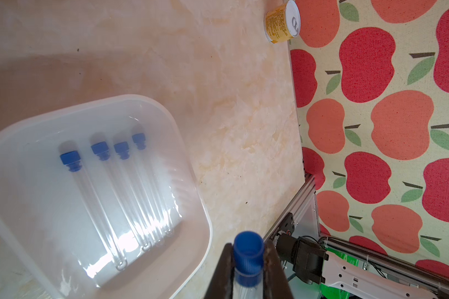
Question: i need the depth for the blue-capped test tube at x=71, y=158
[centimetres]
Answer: Close to 21cm.

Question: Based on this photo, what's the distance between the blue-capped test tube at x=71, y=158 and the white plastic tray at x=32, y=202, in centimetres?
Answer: They're about 5cm apart.

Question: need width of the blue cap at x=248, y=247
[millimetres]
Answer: 13mm, roughly.

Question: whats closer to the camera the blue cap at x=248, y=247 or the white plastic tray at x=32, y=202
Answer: The blue cap, I think.

